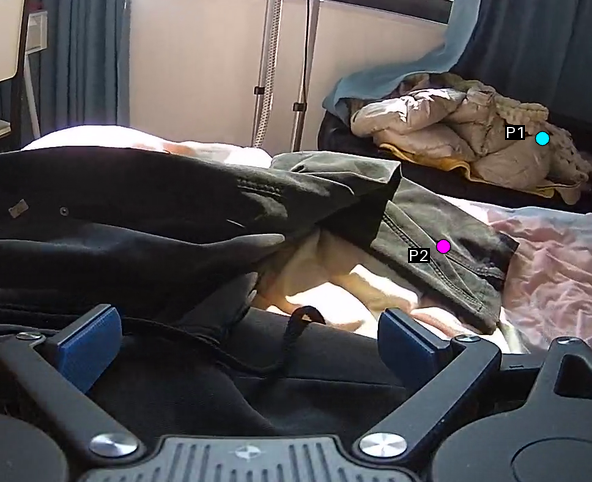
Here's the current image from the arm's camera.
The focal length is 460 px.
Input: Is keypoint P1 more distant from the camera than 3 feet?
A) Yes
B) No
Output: A) Yes
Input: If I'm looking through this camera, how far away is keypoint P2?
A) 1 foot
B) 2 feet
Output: B) 2 feet
